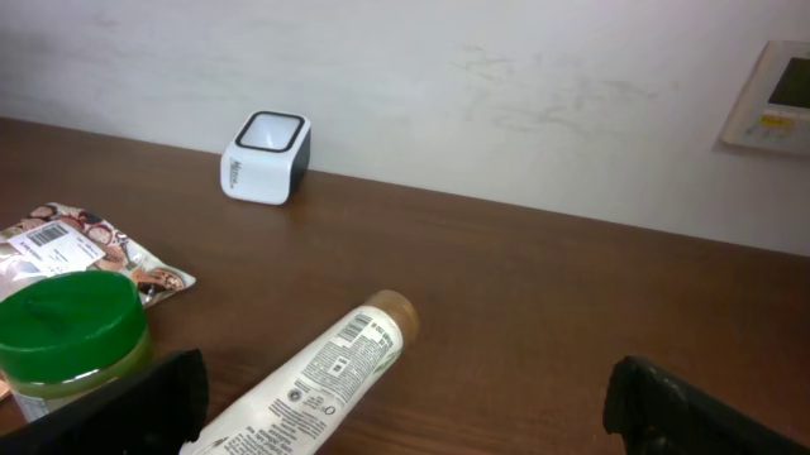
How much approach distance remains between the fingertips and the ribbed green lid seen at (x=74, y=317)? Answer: 0.104 m.
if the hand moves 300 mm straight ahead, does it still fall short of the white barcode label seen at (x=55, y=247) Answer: No.
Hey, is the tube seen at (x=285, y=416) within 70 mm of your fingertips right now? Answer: No.
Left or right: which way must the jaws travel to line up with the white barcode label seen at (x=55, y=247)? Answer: Left.
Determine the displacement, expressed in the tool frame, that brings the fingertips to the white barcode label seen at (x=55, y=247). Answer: 0.283 m left, 0.082 m down and 0.220 m forward.
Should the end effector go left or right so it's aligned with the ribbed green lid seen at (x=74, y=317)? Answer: Left.
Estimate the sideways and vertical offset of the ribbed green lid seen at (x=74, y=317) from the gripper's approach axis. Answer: 0.175 m left and 0.063 m down.
